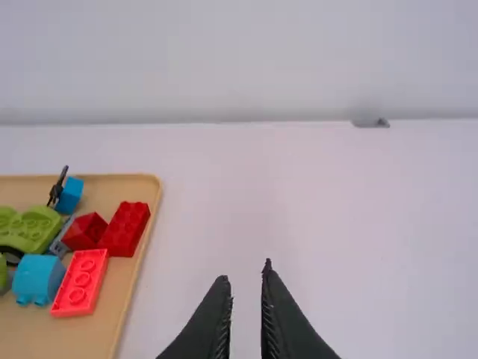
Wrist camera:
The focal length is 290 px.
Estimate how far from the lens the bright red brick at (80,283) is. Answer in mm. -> 260 mm.
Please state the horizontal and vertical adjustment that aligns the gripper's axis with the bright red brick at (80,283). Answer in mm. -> 149 mm left / 123 mm down.
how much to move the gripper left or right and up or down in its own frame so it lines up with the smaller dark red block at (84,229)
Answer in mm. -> 161 mm left / 98 mm down.
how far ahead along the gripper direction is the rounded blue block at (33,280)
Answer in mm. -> 117 mm.
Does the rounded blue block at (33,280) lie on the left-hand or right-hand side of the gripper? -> Left.
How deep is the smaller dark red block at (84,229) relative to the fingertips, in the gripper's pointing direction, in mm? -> 169 mm.
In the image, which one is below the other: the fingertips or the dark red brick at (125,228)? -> The fingertips.
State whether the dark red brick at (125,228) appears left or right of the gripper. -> Left.
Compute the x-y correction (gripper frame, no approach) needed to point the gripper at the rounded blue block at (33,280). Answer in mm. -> 183 mm left / 113 mm down.
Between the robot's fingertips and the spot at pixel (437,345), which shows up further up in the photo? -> The robot's fingertips.
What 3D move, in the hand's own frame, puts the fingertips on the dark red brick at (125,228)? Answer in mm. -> 125 mm left / 104 mm down / 181 mm forward.
